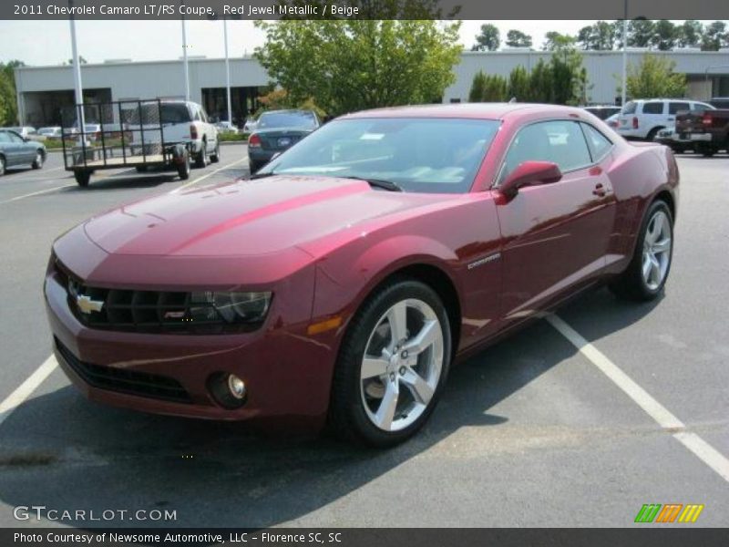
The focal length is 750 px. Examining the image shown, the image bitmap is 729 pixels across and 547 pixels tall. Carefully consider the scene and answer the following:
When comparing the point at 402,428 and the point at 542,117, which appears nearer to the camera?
the point at 402,428

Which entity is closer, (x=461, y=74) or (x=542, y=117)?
(x=542, y=117)

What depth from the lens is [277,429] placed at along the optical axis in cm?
305

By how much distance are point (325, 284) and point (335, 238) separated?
25 centimetres

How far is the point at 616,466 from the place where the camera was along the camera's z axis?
329 centimetres

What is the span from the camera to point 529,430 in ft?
12.0

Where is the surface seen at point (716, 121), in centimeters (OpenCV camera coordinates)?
(1023, -441, 2166)

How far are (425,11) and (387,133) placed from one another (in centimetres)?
1996

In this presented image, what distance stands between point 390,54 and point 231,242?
2034 centimetres

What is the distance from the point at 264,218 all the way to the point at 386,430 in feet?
3.65

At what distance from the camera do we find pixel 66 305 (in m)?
3.34

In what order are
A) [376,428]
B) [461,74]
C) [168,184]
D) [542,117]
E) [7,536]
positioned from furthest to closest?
[461,74]
[168,184]
[542,117]
[376,428]
[7,536]

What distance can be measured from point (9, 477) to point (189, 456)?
767 millimetres

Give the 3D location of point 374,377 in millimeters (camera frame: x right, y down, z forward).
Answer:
(43, 466, 3332)

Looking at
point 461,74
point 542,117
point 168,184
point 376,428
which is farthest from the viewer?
point 461,74

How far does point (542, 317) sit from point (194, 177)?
50.2 ft

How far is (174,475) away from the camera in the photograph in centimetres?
324

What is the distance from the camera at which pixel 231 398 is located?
2.98 m

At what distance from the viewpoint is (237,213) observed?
3502 mm

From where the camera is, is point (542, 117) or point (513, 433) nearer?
point (513, 433)

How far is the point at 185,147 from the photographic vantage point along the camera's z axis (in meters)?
17.5

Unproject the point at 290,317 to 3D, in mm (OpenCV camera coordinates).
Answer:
(-289, 172, 2906)

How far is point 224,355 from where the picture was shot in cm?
287
